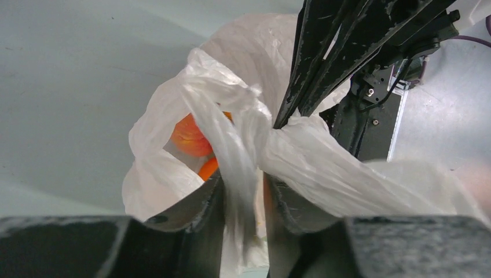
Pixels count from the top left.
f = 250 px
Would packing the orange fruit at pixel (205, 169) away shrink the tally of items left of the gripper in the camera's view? Yes
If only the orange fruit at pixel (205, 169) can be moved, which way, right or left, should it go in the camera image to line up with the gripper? Right
